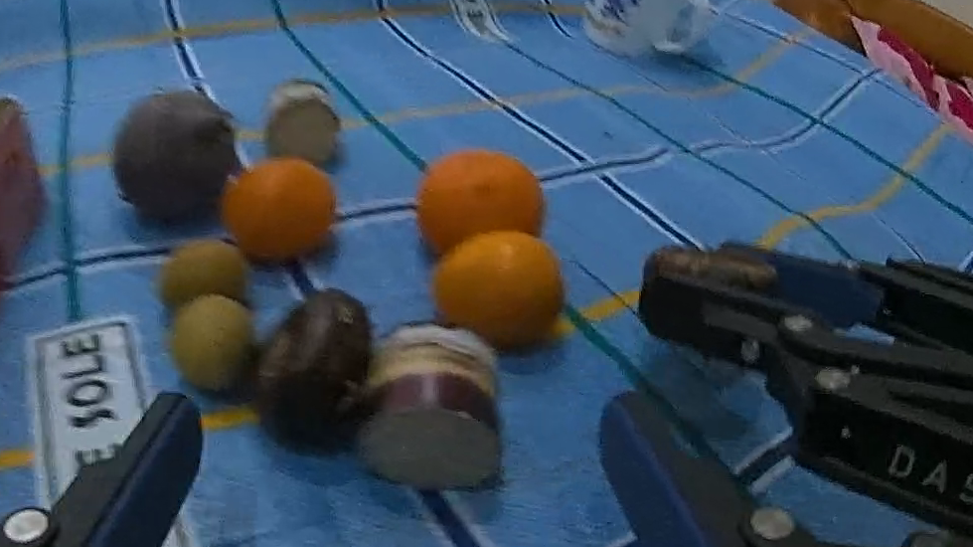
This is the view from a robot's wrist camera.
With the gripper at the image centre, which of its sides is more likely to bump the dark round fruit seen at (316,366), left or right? Left
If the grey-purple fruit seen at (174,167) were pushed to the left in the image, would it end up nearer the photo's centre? No
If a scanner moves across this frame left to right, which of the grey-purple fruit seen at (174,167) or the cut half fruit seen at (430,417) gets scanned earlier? The grey-purple fruit
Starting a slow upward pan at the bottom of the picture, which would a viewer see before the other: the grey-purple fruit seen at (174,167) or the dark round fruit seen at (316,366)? The dark round fruit
